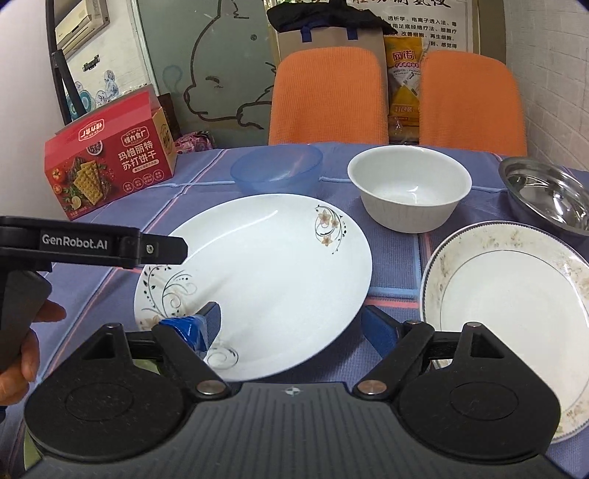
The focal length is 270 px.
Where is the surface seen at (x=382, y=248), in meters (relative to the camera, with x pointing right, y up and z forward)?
(0.076, -0.007, 0.228)

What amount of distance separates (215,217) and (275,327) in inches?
4.96

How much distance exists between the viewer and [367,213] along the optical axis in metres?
0.268

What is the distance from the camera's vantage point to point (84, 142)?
1.095 feet

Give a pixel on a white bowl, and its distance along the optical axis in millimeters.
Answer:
[409,188], 276 millimeters

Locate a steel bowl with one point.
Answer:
(548, 195)

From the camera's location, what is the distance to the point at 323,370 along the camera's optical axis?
156 mm

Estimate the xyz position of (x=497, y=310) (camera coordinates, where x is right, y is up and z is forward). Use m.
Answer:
(0.149, -0.051, 0.156)

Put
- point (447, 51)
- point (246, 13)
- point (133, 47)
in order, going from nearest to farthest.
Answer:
point (447, 51), point (246, 13), point (133, 47)

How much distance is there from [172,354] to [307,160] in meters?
0.280

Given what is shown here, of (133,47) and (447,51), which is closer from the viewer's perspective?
(447,51)

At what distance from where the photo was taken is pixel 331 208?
0.758ft

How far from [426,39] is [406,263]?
1206mm

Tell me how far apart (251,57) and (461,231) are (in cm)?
139.9

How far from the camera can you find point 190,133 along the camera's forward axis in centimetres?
149.4

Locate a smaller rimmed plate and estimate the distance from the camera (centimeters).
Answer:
(511, 294), 16.0 centimeters

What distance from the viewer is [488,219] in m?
0.231

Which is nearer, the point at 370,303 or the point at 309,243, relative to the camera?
the point at 370,303

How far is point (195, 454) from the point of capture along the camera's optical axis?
35 millimetres

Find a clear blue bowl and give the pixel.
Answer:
(276, 171)

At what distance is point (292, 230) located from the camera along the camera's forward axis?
0.247 metres

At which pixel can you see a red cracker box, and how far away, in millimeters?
[110, 155], 358 millimeters
